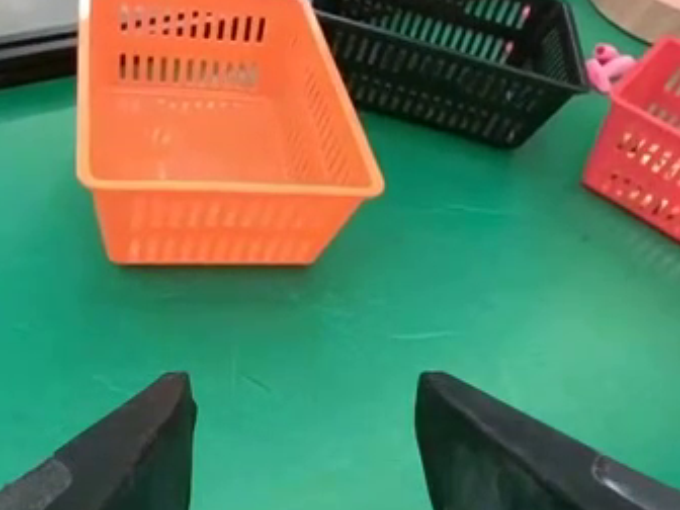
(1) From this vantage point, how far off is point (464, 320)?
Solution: Around 0.311 m.
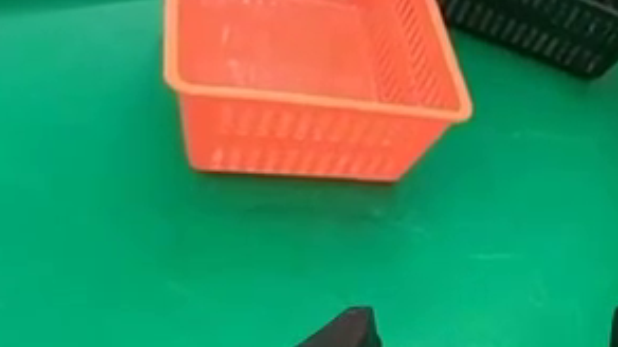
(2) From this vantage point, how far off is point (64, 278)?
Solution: Around 0.255 m.
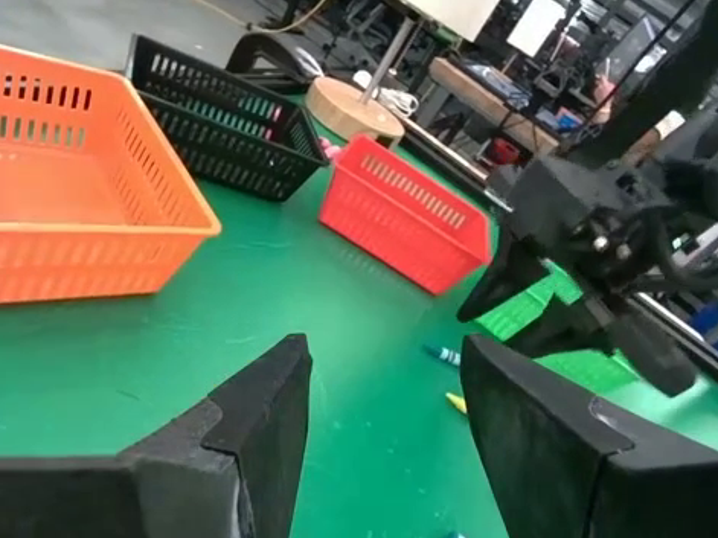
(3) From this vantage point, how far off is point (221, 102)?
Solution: Around 0.428 m.
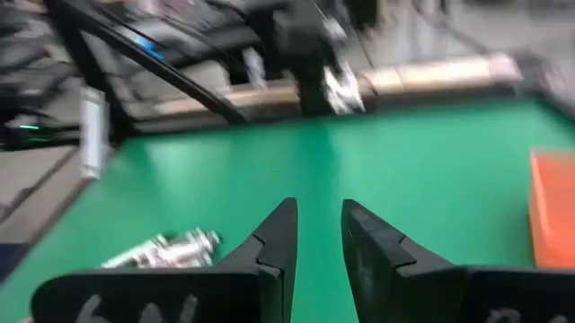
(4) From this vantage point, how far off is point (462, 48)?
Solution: Around 2.572 m.
